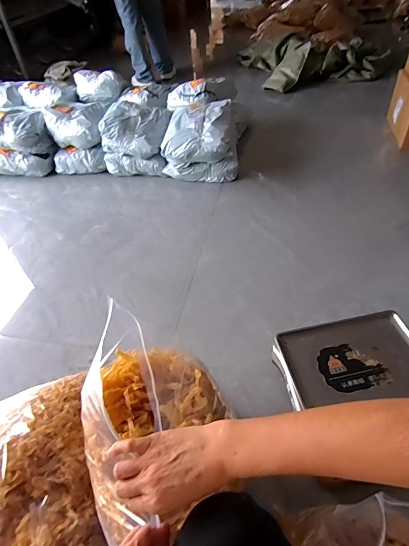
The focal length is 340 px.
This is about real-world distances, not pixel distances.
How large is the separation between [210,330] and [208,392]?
1.608ft

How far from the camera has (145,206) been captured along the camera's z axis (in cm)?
160.8

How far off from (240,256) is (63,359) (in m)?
0.66

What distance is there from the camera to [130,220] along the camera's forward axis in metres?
1.48

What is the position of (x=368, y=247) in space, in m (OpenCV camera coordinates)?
(0.608, -0.093, 1.274)

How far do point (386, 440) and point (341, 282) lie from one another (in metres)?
0.96

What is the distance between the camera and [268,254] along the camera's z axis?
126.2cm

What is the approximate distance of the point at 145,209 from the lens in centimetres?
158.6

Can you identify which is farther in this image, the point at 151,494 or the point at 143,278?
the point at 143,278

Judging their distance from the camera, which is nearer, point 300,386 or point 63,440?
point 63,440

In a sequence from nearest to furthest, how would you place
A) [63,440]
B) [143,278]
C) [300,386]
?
[63,440] < [300,386] < [143,278]

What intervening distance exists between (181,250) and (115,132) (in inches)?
26.75

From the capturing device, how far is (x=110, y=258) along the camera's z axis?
1.30 metres

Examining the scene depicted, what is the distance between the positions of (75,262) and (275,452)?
1.14m

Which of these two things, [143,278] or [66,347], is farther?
[143,278]

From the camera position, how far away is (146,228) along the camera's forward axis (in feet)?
4.65

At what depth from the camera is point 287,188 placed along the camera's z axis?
157.5 centimetres

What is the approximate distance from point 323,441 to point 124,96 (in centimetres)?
195.4

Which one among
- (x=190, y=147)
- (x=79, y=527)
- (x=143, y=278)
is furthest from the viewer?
(x=190, y=147)

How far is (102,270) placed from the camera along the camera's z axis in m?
1.26

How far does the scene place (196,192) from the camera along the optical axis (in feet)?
5.13

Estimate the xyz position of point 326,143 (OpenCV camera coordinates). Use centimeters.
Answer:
(63.1, -66.5, 177.4)

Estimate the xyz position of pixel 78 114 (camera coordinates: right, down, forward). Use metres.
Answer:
(-0.586, -0.737, 1.600)
